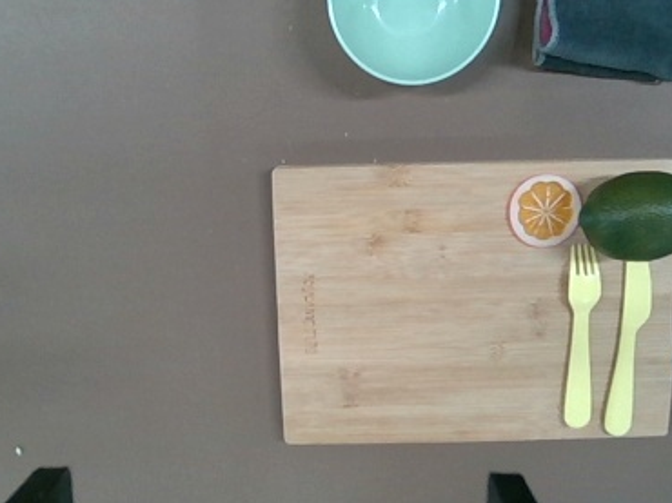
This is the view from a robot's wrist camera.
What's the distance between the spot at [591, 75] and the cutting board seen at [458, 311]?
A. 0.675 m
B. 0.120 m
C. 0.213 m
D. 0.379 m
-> C
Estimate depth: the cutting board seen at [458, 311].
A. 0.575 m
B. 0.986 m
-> A
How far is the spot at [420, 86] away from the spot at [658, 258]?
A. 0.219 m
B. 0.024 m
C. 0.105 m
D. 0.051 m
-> A
